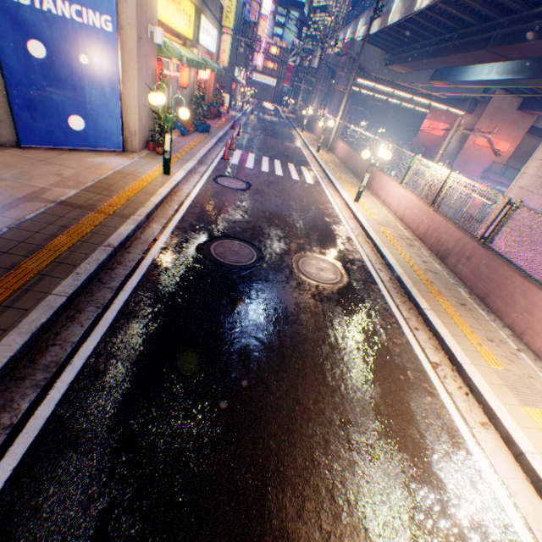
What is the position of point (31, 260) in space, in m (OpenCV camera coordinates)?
(-3.64, -0.16, 4.12)

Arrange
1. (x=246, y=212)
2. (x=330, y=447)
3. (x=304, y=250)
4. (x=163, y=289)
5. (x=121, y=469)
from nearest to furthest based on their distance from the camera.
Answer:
(x=121, y=469) < (x=330, y=447) < (x=163, y=289) < (x=304, y=250) < (x=246, y=212)

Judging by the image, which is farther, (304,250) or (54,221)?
(304,250)

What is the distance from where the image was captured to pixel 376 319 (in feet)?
17.7

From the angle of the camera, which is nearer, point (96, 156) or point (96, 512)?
point (96, 512)

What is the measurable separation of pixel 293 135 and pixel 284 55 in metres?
55.3

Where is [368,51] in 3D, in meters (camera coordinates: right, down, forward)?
(10.34, -23.23, 28.64)

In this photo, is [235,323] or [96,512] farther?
[235,323]

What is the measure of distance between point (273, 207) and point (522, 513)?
8317mm

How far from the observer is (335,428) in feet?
11.0

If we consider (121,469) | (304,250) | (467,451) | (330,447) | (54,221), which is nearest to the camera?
(121,469)

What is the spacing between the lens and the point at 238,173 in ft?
37.6

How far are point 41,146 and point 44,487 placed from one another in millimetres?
8775

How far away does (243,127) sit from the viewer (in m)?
23.2

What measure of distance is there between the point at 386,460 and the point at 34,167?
939 centimetres

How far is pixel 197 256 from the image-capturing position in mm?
5688

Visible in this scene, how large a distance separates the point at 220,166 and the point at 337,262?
743 cm

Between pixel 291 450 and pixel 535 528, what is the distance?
2794 mm

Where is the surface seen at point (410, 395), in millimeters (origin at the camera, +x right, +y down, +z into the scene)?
(2090, 1862, 4066)

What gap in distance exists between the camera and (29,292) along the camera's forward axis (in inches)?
143

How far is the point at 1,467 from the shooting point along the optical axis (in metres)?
2.34

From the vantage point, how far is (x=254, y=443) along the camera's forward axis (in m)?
2.99

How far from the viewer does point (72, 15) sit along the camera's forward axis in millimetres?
6703
